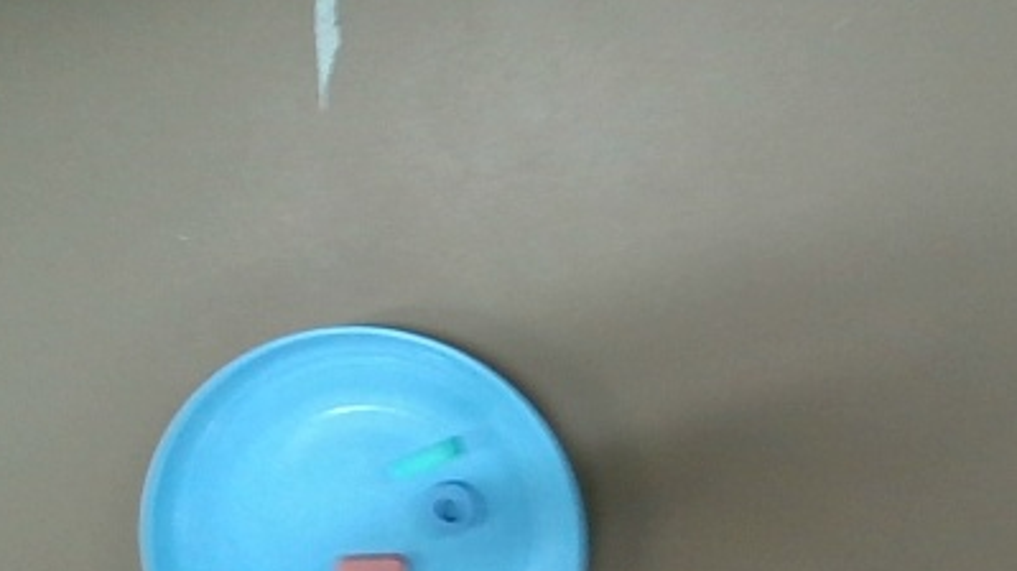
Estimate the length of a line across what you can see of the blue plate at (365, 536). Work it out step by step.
Real span ≈ 19.9 cm
Opposite edges: (141, 539), (584, 539)
Span in the image = 584 - 141 = 443 px
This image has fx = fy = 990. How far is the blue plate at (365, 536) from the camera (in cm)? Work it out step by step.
Distance from the camera = focal length × real span / span in the image = 990 × 19.9 / 443 = 44.5 cm
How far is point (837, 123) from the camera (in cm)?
43.4
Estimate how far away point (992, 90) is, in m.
0.431
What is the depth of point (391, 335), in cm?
42.5
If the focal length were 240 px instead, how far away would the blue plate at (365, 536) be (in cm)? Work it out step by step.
Distance from the camera = focal length × real span / span in the image = 240 × 19.9 / 443 = 10.8 cm
